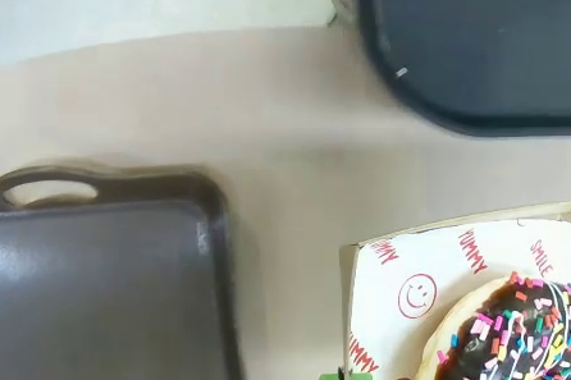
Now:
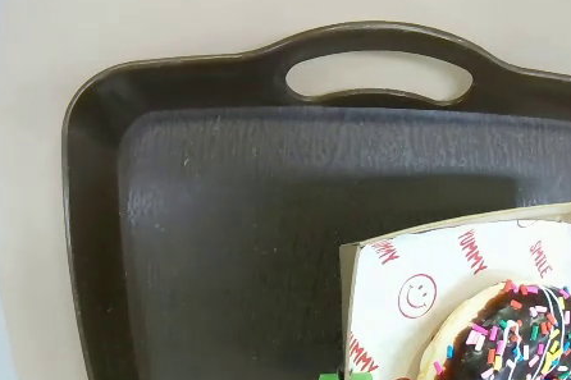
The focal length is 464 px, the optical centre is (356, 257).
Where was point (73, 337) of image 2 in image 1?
out of view
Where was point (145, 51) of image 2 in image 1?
out of view
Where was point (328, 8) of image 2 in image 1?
[26, 145]
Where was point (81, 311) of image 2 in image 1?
out of view
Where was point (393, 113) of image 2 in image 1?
[61, 210]
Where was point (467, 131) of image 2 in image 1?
[104, 217]
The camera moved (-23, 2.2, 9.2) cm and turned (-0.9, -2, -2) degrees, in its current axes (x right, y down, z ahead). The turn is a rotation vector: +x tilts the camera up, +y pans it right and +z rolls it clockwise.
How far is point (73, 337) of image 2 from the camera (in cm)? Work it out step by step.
Same point in image 1: out of view, so can't triangulate
Depth ≈ 21.9 cm
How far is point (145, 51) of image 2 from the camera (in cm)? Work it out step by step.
Same point in image 1: out of view, so can't triangulate
Depth ≈ 19.8 cm
